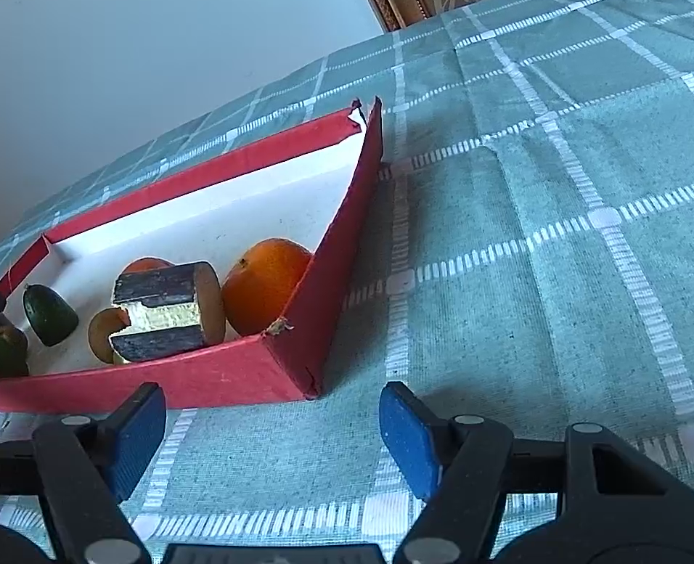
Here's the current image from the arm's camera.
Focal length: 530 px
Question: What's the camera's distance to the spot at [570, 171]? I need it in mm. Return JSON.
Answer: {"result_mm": 231}

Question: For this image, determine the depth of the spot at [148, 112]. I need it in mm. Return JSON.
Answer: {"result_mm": 876}

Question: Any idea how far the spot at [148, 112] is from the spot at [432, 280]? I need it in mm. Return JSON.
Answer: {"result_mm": 816}

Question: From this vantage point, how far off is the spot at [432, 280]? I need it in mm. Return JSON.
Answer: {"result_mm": 216}

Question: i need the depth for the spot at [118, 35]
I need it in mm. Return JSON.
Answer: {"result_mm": 797}

